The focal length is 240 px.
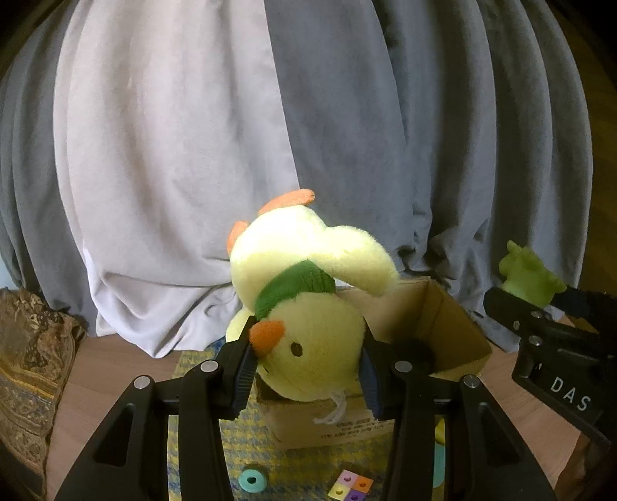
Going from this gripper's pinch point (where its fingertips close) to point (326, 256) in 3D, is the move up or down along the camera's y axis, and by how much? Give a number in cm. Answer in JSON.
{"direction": "up", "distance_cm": 3.7}

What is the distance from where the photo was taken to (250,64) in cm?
26.6

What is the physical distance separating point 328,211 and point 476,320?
36.4 cm

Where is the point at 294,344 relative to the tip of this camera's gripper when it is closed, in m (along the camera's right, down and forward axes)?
(-0.004, 0.000, -0.036)

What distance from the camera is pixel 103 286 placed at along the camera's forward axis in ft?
0.925

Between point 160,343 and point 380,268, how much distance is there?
1.344 feet

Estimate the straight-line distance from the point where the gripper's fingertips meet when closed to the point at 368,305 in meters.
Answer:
0.193

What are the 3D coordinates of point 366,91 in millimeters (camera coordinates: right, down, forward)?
(82, -225, 247)

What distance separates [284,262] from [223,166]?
23.8 cm

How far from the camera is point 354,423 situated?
0.190 metres

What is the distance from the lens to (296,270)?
0.358 ft

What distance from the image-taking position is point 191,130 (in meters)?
0.258

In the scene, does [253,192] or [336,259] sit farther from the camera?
[253,192]

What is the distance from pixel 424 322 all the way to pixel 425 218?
0.186 m

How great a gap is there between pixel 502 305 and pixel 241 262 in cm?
14.8

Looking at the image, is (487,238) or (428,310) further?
(487,238)

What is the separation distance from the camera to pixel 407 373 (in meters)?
0.072

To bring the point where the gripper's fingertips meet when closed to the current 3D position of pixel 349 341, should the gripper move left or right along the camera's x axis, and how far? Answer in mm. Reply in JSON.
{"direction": "right", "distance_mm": 20}

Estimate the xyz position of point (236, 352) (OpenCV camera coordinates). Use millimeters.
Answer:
(-27, 36, 88)

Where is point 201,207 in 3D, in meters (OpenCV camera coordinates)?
(-0.156, -0.082, 0.329)

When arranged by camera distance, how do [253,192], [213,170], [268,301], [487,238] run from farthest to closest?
[487,238] → [253,192] → [213,170] → [268,301]

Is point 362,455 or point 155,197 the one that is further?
point 155,197

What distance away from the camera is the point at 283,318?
0.323ft

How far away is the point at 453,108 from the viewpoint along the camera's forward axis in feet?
0.906

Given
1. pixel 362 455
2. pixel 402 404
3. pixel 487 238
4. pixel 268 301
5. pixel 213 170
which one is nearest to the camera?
pixel 402 404

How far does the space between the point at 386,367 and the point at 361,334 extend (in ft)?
0.074

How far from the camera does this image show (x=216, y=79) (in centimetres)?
22.2
